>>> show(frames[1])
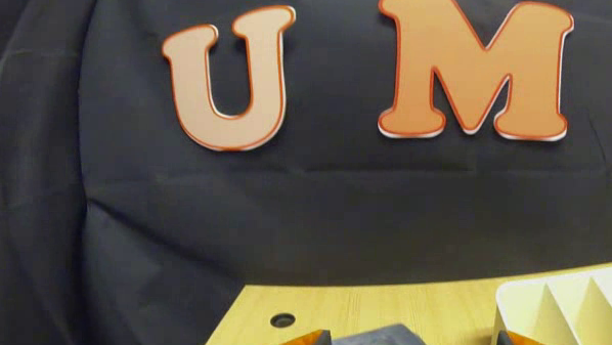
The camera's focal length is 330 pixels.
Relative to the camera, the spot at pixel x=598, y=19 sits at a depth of 13.6 inches.
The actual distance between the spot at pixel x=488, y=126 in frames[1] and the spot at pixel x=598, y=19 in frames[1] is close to 13.0 inches.
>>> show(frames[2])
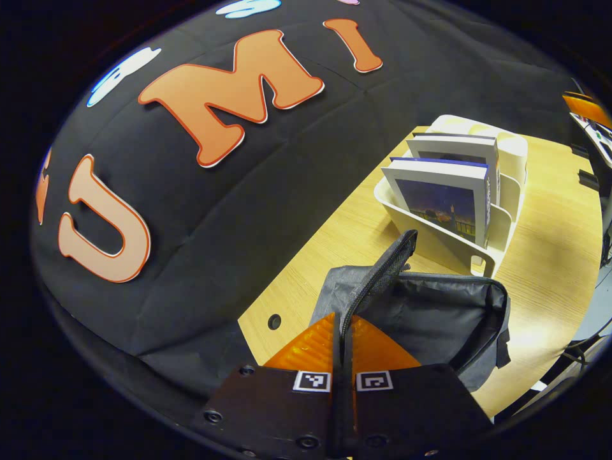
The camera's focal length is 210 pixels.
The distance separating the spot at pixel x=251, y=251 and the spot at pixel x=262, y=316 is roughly 9.8 inches.
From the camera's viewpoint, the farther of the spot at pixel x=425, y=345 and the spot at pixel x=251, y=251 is the spot at pixel x=251, y=251.
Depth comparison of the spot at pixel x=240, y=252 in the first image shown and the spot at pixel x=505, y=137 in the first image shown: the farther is the spot at pixel x=240, y=252 in the first image shown.
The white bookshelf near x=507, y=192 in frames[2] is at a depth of 9.8 inches.
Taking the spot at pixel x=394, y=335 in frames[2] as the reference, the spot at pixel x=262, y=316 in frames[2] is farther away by 11.6 inches.
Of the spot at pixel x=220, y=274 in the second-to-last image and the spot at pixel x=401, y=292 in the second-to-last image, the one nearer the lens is the spot at pixel x=401, y=292 in the second-to-last image.
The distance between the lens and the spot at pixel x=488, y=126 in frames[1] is 18.9 inches.
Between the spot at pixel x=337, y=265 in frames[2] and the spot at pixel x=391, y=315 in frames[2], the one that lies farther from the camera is the spot at pixel x=337, y=265 in frames[2].
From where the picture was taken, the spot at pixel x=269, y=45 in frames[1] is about 19.6 inches away.
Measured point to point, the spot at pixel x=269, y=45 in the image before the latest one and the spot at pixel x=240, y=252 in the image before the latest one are 18.3 inches apart.
